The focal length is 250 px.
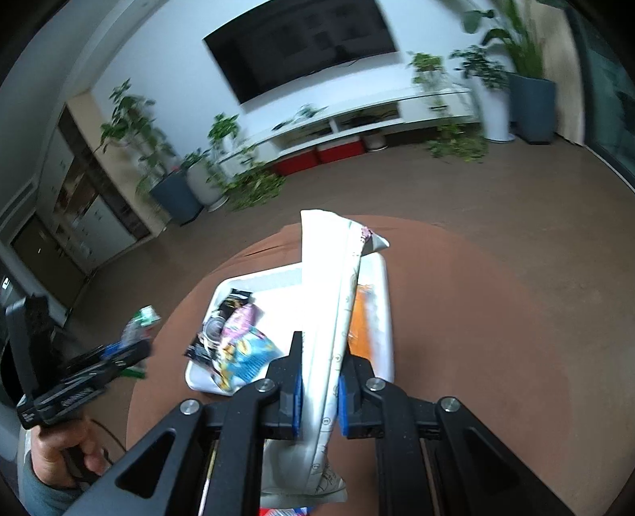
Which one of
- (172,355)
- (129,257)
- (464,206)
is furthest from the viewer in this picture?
(129,257)

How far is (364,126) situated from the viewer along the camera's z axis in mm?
1630

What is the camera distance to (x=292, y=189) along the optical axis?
1834 mm

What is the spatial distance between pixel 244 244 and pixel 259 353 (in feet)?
4.393

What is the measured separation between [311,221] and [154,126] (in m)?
2.721

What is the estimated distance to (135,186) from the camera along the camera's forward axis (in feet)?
7.395

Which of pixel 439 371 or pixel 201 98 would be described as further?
pixel 201 98

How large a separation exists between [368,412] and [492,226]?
1159 millimetres

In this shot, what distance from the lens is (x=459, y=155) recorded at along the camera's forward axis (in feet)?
4.618

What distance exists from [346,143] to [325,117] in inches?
12.12

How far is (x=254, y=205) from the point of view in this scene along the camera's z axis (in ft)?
6.223

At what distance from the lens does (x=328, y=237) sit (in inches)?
4.20

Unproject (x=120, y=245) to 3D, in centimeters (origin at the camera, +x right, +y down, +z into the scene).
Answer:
(-284.8, -23.7, 274.2)

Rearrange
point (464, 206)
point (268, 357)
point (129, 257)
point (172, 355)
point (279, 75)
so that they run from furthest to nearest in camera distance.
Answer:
1. point (129, 257)
2. point (279, 75)
3. point (464, 206)
4. point (172, 355)
5. point (268, 357)

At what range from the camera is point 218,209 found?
218.2 cm

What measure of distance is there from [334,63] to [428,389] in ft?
6.678

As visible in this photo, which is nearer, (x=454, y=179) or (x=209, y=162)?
(x=454, y=179)

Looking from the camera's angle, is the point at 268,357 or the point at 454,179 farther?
the point at 454,179

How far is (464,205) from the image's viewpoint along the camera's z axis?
1068 millimetres

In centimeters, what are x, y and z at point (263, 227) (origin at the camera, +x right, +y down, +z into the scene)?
(-35.2, -20.0, 159.0)

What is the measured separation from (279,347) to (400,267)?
19.9cm

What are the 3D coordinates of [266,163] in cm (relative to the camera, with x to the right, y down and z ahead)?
(-41.1, -77.2, 189.2)

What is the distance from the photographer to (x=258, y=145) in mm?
1756
